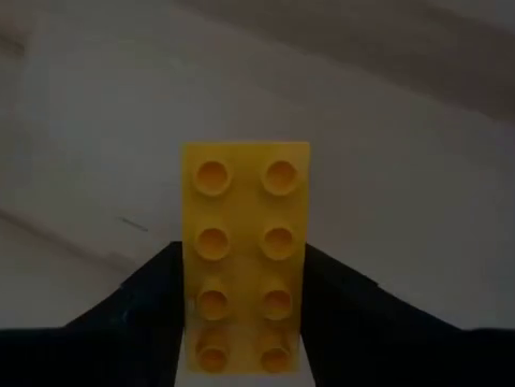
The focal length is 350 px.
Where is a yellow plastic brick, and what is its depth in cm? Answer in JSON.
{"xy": [245, 184], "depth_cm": 8.4}
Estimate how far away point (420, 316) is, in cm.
6.2
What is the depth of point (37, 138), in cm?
15.7
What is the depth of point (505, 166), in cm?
12.1
